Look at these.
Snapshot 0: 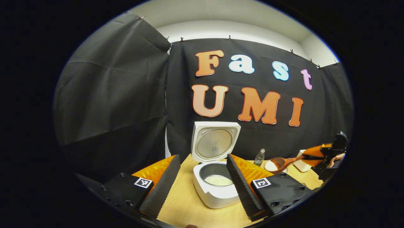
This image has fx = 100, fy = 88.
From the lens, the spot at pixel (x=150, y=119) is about 76.3 centimeters away.
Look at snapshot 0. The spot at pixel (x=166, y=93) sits 98.2 centimeters from the camera.
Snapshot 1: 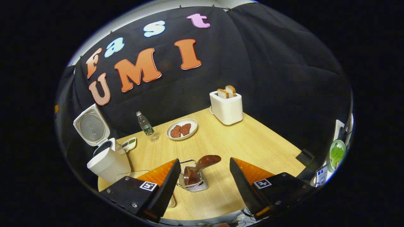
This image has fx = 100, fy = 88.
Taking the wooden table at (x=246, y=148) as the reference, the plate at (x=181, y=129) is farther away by 24.4 centimeters.
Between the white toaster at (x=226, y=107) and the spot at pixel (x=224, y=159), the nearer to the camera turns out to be the spot at pixel (x=224, y=159).
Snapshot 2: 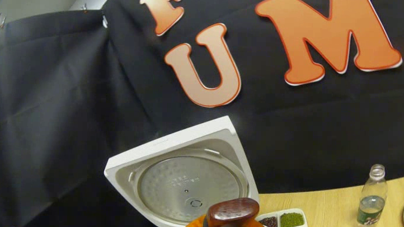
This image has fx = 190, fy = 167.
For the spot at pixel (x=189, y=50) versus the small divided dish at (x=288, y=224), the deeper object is the spot at pixel (x=189, y=50).
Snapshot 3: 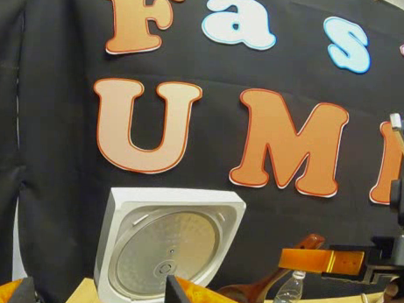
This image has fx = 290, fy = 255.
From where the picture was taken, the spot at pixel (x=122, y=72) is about 84.5 centimeters away.
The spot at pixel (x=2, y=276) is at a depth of 70.7 centimeters.
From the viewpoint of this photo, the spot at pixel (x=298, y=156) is 82.1 centimeters away.
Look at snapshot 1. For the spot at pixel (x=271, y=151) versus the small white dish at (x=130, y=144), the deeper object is the small white dish at (x=130, y=144).
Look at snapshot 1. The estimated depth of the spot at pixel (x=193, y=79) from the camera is 74.7 centimeters.
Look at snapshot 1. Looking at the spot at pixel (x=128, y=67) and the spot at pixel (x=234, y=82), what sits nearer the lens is the spot at pixel (x=128, y=67).
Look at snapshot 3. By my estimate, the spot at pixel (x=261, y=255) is 81.8 centimeters from the camera.
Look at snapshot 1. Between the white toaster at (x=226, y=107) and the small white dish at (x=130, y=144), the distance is 69.3 centimeters.
